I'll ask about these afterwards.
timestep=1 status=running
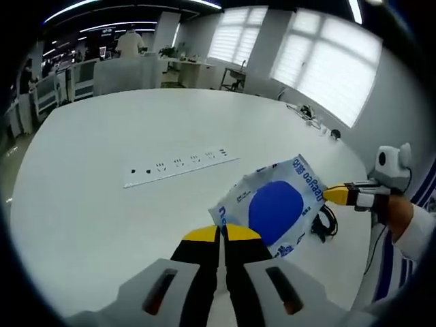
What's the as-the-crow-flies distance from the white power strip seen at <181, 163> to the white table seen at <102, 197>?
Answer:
Approx. 18.7cm.
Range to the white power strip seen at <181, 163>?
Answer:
Approx. 31.3cm.
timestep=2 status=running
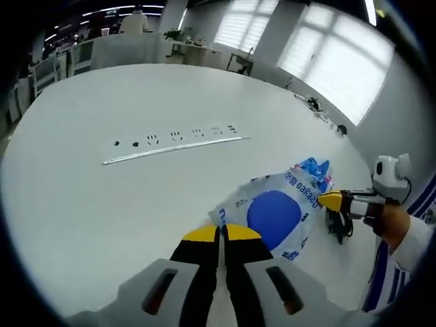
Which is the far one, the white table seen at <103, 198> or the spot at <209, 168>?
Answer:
The spot at <209, 168>.
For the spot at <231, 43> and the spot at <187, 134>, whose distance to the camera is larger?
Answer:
The spot at <231, 43>.
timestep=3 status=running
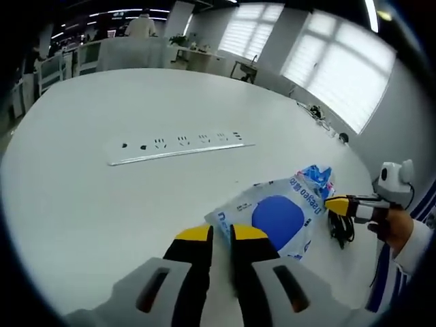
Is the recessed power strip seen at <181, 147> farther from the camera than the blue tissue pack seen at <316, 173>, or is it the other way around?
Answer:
The blue tissue pack.
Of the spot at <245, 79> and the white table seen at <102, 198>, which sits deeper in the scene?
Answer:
The spot at <245, 79>.
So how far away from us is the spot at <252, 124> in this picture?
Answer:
Approx. 39.7cm.
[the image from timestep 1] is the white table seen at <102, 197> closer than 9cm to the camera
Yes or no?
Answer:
No.
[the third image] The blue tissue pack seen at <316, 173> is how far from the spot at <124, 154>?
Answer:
Approx. 42.0cm.
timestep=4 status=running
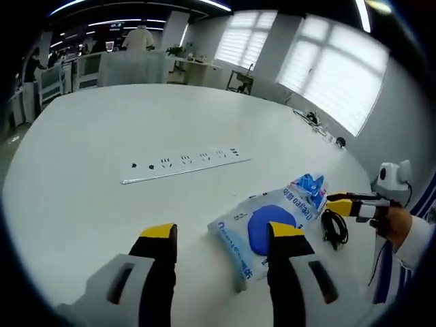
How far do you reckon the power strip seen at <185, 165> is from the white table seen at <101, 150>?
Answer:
Approx. 18.7cm.
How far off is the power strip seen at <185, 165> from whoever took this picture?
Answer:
Approx. 27.0cm.
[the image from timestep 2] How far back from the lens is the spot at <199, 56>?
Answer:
Approx. 248.6cm.
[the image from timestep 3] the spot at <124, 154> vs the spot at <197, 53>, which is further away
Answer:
The spot at <197, 53>.
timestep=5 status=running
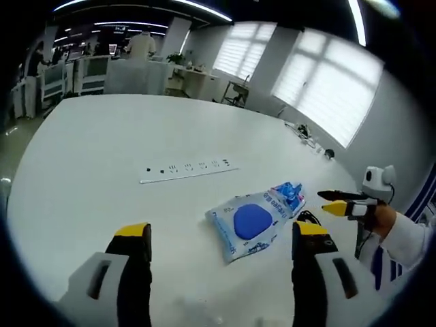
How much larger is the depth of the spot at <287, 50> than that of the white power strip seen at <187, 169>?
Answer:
Approx. 160.7cm.
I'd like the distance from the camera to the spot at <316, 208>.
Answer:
Approx. 44.1cm.
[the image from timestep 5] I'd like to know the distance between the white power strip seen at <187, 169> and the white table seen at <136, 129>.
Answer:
Approx. 22.9cm.
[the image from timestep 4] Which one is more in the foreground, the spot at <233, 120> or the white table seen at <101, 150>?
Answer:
The white table seen at <101, 150>.
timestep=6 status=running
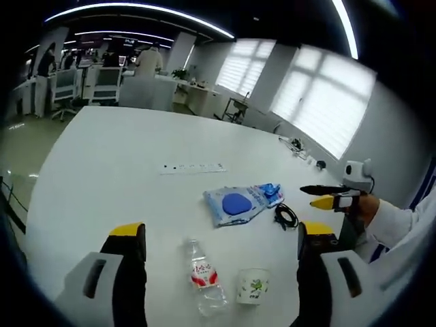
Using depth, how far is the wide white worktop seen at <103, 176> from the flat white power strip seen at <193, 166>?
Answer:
Approx. 32.3cm.
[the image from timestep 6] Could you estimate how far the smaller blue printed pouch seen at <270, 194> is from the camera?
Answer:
Approx. 52.6cm.
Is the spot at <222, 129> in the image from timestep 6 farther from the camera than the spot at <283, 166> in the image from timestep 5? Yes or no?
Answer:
Yes.
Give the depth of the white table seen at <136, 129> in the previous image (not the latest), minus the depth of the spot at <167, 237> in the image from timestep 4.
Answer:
31.7cm.
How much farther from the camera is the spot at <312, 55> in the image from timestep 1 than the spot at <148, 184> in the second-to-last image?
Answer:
122.3cm.
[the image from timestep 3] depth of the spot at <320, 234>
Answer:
Approx. 19.9cm.
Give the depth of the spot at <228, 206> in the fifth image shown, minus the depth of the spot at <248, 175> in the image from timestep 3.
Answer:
5.1cm.
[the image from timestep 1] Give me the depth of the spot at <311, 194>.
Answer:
Approx. 20.8cm.
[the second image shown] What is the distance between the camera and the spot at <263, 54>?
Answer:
Approx. 216.3cm.
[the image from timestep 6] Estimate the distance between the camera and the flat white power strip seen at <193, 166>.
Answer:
Approx. 52.6cm.
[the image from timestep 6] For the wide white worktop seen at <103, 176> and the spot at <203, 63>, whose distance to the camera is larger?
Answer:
The spot at <203, 63>.
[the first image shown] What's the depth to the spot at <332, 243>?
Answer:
Approx. 24.3cm.
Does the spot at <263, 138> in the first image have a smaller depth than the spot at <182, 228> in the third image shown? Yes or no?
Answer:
No.
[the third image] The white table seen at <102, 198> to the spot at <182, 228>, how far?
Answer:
Approx. 10.8cm.
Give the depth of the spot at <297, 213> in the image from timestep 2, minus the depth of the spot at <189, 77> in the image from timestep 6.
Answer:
-283.8cm.
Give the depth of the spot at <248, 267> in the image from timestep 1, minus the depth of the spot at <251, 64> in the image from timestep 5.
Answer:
-269.6cm.
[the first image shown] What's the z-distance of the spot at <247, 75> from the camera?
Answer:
Approx. 122.9cm.
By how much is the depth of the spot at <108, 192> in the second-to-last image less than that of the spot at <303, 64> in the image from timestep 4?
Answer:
152.9cm.
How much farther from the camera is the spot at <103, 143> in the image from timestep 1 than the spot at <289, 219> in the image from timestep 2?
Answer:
9.2cm.
